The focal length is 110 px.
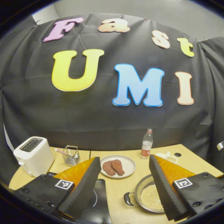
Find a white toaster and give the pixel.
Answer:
(33, 155)

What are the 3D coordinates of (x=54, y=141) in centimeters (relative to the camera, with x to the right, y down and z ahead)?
(-43.3, 25.2, 66.2)

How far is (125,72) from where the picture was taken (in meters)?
0.58

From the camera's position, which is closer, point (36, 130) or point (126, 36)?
point (126, 36)

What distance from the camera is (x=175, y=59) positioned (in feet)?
1.91

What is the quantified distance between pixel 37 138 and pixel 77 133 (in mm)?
280

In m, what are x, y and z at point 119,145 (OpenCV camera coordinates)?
(0.052, 0.266, 0.693)

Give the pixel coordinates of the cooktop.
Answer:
(96, 201)

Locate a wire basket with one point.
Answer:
(72, 152)

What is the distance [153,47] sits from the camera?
557mm

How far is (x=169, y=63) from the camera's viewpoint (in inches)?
23.04

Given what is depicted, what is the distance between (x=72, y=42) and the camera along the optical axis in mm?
513

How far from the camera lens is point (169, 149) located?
2.101 ft

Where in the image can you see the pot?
(149,196)

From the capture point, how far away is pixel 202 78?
613 mm

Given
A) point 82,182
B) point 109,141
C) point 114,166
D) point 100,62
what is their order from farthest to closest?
point 109,141 > point 100,62 > point 114,166 > point 82,182

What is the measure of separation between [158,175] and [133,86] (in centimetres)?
58.6

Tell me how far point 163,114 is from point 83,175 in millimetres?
686

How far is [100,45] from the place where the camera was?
0.54m

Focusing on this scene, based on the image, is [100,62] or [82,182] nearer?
[82,182]

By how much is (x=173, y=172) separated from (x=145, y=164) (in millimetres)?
525
